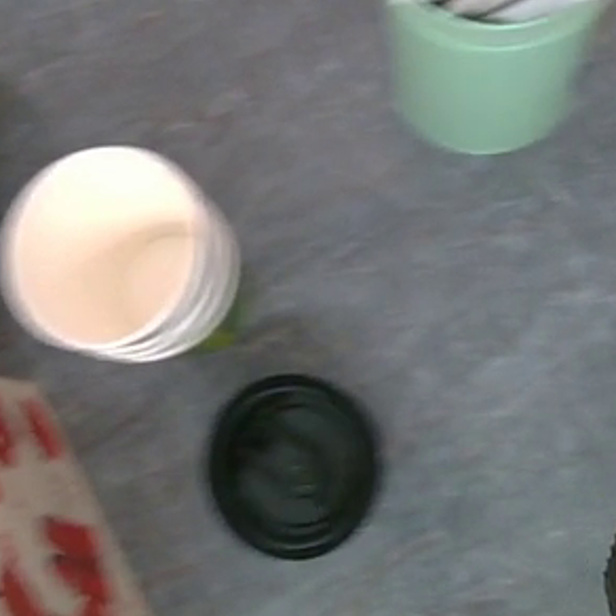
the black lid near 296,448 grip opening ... 3.4 inches
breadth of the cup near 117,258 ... 4.3 inches
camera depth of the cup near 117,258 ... 17.3 inches
